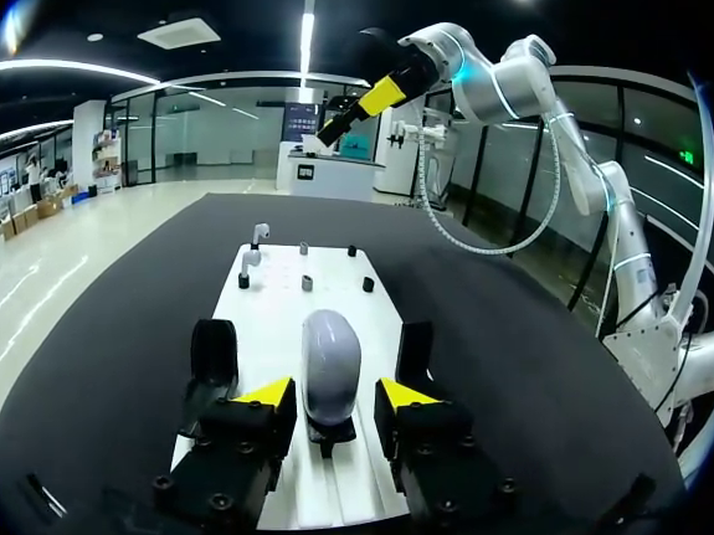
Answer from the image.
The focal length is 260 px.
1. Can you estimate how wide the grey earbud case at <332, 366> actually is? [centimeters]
My estimate is 2.2 cm.
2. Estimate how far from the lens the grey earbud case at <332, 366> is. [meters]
0.093 m or so.
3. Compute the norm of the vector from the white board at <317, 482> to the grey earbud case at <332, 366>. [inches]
My estimate is 2.5 in.
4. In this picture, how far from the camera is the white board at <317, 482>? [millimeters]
The camera is 96 mm from the white board at <317, 482>.
